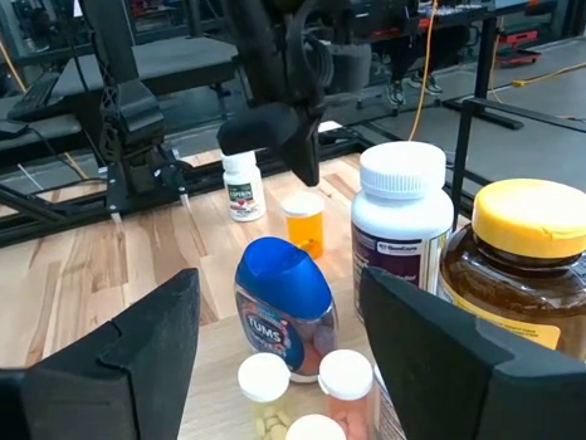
Question: Which way would you flick the white bottle located at <242, 171>, right or left from the camera's view, to shrink its gap to the yellow cap located at <535, 215>?
Answer: right

Question: Suppose the robot is aiming for the yellow cap located at <535, 215> but is positioned above the white cap located at <404, 165> by mistake. To fix this, should it move left or right?
Answer: right

Question: If a line-scan sensor read this frame column by column starting from the right edge, which would it capture first, the white bottle located at <242, 171> or the white cap located at <404, 165>?
Answer: the white cap

Question: Suppose a depth sensor read the white bottle located at <242, 171> as exactly as far away as the blue-capped bottle located at <283, 296>, and the reading for the blue-capped bottle located at <283, 296> was accurate. Was the reading for the white bottle located at <242, 171> too low or too high?
Answer: too low

Question: Is it correct to say that the blue-capped bottle located at <283, 296> sits farther from the camera than the white bottle located at <242, 171>?
Answer: no

